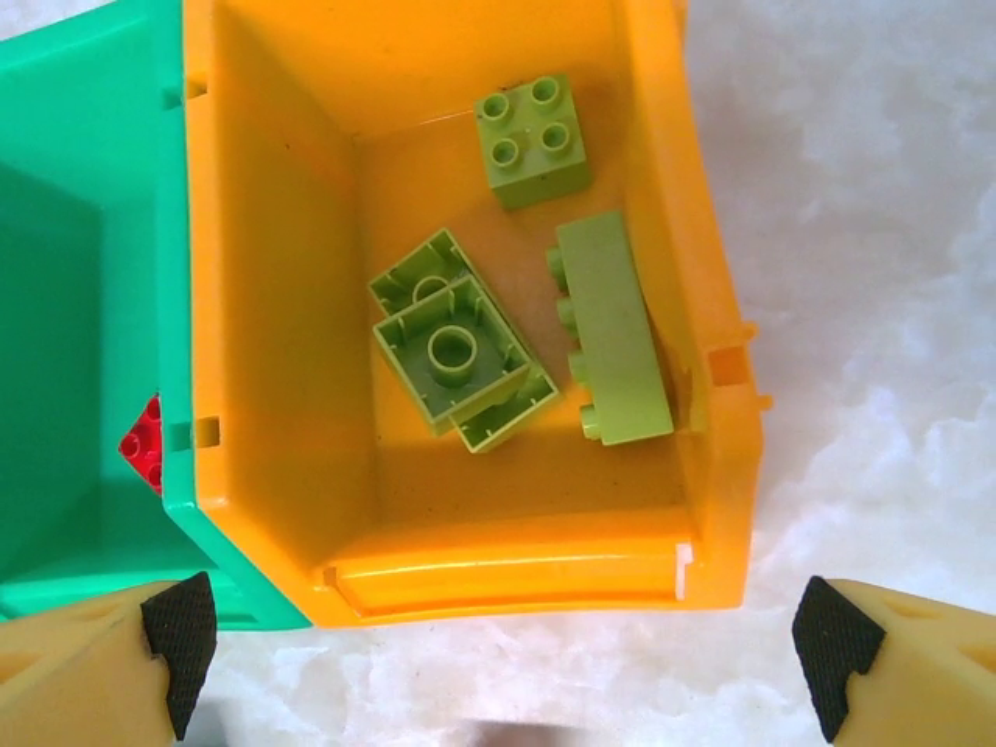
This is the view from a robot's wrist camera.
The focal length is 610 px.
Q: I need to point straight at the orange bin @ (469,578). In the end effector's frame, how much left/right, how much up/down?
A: left by 0.8 cm, then down by 4.4 cm
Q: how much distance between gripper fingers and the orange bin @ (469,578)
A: 7.0 cm
